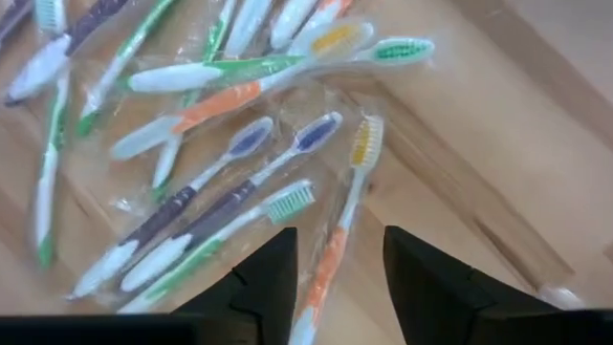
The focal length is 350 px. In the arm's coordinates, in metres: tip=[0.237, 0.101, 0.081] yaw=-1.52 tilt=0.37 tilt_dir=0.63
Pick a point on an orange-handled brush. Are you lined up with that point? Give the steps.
Orange-handled brush: pixel (333, 246)
Going straight down, the gripper lands at: (368, 212)
Offset right in the picture ≈ -0.020 m
Offset up in the picture ≈ -0.020 m
Picture right, in the arm's axes = (cos(yaw), sin(yaw)) = (cos(-1.52), sin(-1.52)) = (0.051, -0.999)
Picture up, in the arm's axes = (-sin(yaw), cos(yaw)) = (0.999, 0.051)
Move = offset right × picture right + offset up × picture up = -0.020 × (0.051, -0.999) + (-0.020) × (0.999, 0.051) = (-0.021, 0.019) m
Goal = tip + move = (0.237, 0.101) + (-0.021, 0.019) = (0.216, 0.120) m
Length of the move = √((-0.021)² + 0.019²) = 0.028 m
Lined up (within 0.02 m)? 0.028 ≥ 0.02, so no
